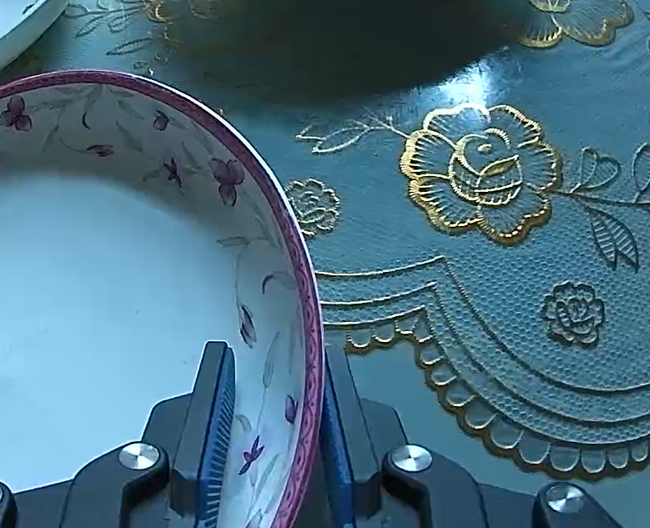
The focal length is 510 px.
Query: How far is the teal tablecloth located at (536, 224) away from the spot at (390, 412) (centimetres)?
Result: 9.1 centimetres.
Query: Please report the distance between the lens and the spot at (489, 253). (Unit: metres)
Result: 0.152 metres.
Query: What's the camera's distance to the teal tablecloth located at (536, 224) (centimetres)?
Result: 15.5 centimetres.
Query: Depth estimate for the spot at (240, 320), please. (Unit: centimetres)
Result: 13.3 centimetres.
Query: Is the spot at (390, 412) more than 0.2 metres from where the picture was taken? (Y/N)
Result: N.
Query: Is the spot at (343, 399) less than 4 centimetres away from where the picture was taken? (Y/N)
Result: N.
